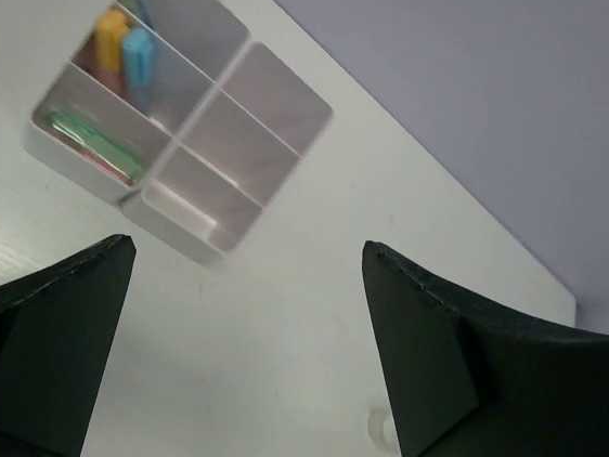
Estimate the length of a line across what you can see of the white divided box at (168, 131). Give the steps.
True size ≈ 18.4 cm
Opposite edges: (115, 204), (245, 27)
Size in pixels = √((245 − 115)² + (204 − 27)²) = 220 px
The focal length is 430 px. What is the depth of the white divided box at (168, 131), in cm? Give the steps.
Distance = focal length × true size / size in pixels = 430 × 18.4 / 220 = 36.0 cm
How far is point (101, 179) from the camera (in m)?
0.336
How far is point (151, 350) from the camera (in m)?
0.382
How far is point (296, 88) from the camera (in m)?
0.361
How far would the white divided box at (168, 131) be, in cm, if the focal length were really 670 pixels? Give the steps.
Distance = focal length × true size / size in pixels = 670 × 18.4 / 220 = 56.0 cm
